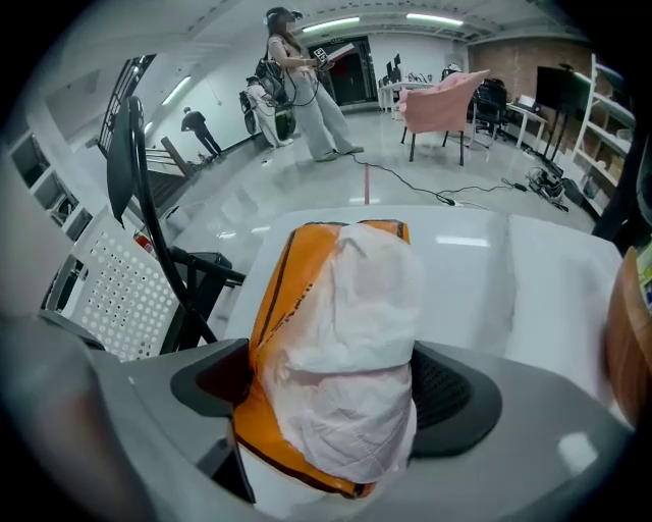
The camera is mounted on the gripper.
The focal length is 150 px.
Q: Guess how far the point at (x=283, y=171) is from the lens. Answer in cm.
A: From where the picture was taken, the point at (x=283, y=171) is about 157cm away.
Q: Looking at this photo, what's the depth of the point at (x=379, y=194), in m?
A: Relative to the camera, the point at (x=379, y=194) sits at a depth of 0.92m.
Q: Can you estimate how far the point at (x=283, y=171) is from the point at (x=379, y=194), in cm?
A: Measured point to point, the point at (x=379, y=194) and the point at (x=283, y=171) are 122cm apart.
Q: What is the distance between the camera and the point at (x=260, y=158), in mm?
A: Seen from the camera, the point at (x=260, y=158) lies at a depth of 2289mm.
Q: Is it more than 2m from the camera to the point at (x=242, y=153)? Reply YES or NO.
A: YES
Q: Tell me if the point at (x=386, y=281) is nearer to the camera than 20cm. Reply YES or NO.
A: YES
